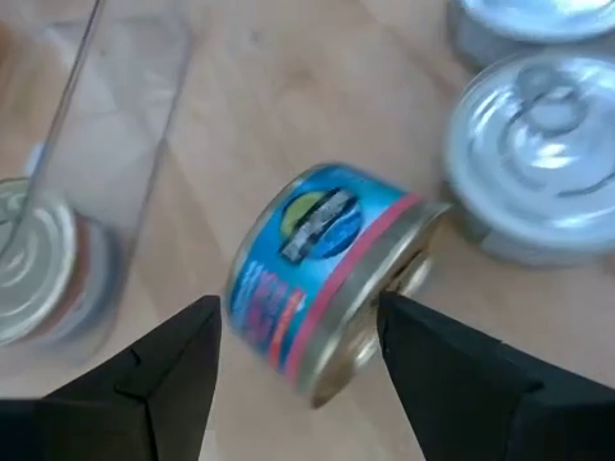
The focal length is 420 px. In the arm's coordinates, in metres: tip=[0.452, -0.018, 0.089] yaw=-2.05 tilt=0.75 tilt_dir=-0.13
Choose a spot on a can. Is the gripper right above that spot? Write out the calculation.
Can: pixel (327, 282)
Going straight down, the gripper lands at: (304, 311)
Gap right in the picture ≈ 0.007 m
Gap up in the picture ≈ 0.007 m
Picture right, in the arm's axes = (cos(yaw), sin(yaw)) = (cos(-2.05), sin(-2.05)) = (-0.461, -0.887)
Picture up, in the arm's axes = (-sin(yaw), cos(yaw)) = (0.887, -0.461)
Move = gap right × picture right + gap up × picture up = 0.007 × (-0.461, -0.887) + 0.007 × (0.887, -0.461) = (0.003, -0.009) m
Target = tip + move = (0.452, -0.018) + (0.003, -0.009) = (0.455, -0.027) m
Distance to move = √(0.003² + (-0.009)²) = 0.009 m
Lined up (within 0.02 m)? 0.009 < 0.02, so yes
